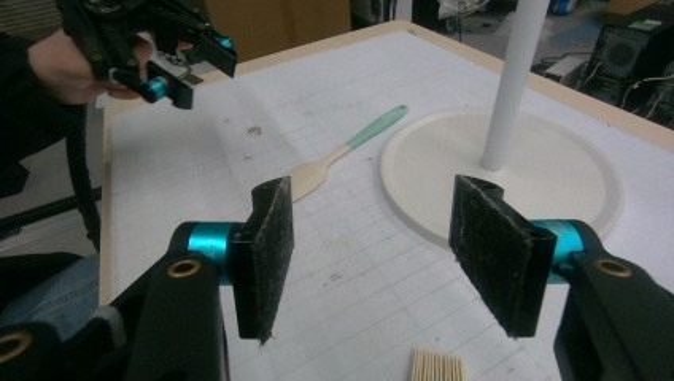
**Question:** In three-dimensional space, how far apart are point 231,146 and point 525,288? A rough figure will do. Tell me briefly.
**Answer:** Looks like 0.38 m.

**Question:** How far away does point 525,288 sit from the point where this was shot? A rough figure will do. Tell me briefly.
**Answer:** Roughly 0.07 m.

**Question:** Which one's nearer, point 496,45 or point 118,307? Tell me briefly.
**Answer:** Going with point 118,307.

**Question:** Distance of point 584,210 relative to point 496,45? A rough figure will do. Tell me briefly.
**Answer:** About 2.15 m, straight-line.

**Question:** How far is point 118,307 to point 369,35? A rough figure will do. Tell me briefly.
**Answer:** 0.70 m or so.

**Question:** What's the range from the camera to point 231,146? A rough figure will do. Tell me briefly.
**Answer:** Around 0.41 m.

